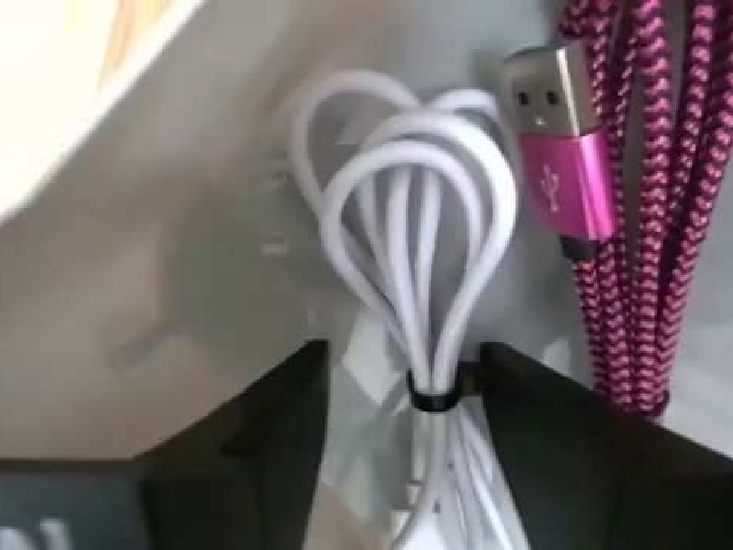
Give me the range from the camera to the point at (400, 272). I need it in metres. Roughly 0.097 metres from the viewpoint.
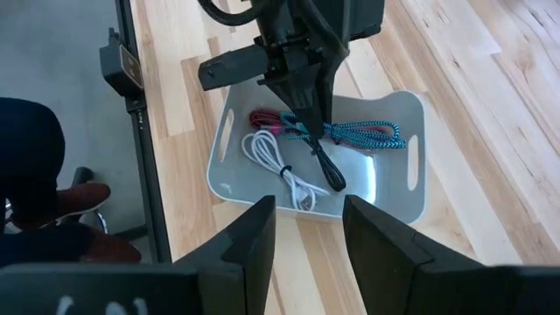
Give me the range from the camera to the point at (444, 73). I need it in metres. Roughly 0.387 metres from the viewpoint.
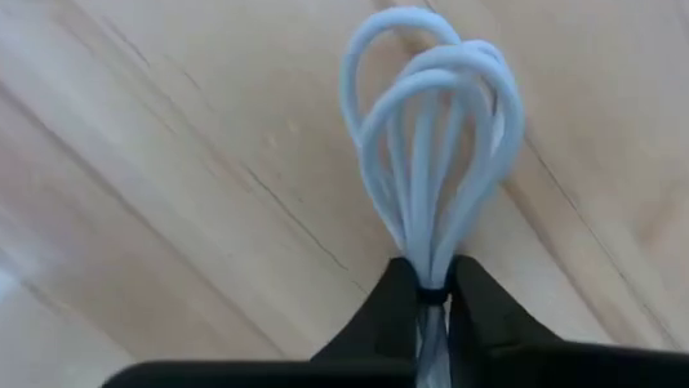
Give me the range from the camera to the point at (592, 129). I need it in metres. Roughly 0.088 metres from the viewpoint.
